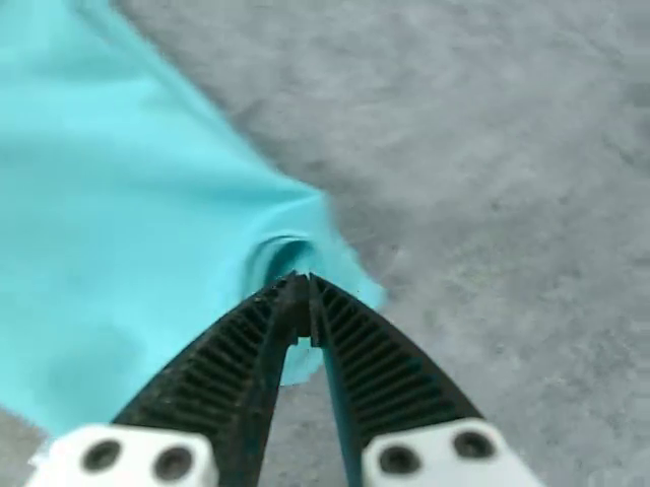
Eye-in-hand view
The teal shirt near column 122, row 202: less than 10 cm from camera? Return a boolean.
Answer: False
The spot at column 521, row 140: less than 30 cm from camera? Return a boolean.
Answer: True
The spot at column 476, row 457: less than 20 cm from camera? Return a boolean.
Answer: True
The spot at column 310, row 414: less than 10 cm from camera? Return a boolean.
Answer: False
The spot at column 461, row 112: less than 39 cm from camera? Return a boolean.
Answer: True
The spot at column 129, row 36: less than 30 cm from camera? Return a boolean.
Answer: True
